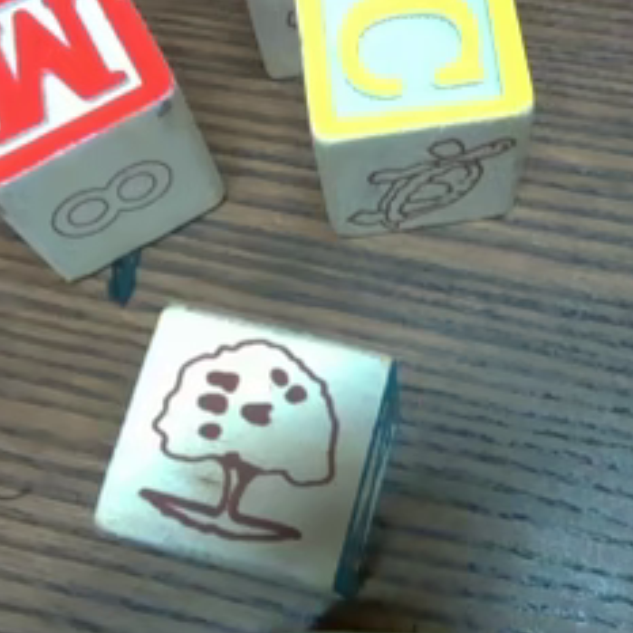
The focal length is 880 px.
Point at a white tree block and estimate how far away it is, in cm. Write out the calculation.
Position in the image: (248, 430)
Endpoints: (221, 564), (284, 331)
Apparent size = sqrt((284 - 221)^2 + (564 - 331)^2) = 241 px
Actual size: about 2.9 cm
Distance from the camera = focal length * actual size / apparent size = 880 * 2.9 / 241 = 10.6 cm
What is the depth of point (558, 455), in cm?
13.4
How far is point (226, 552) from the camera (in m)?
0.103
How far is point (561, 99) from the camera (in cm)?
14.9
